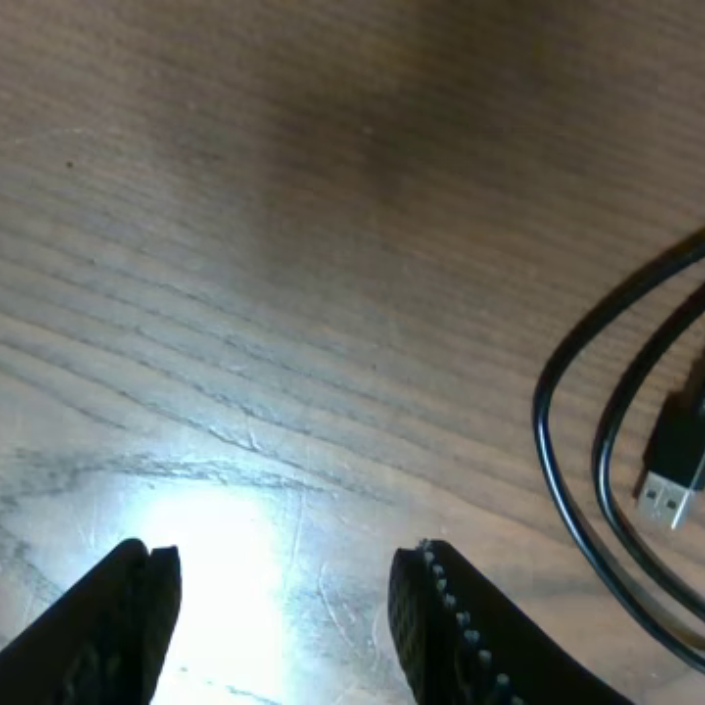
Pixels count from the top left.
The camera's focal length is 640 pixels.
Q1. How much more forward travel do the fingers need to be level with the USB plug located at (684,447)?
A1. 81 millimeters ahead.

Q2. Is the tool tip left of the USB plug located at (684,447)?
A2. Yes.

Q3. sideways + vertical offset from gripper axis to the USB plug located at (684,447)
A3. The gripper should go 115 millimeters right and 32 millimeters down.

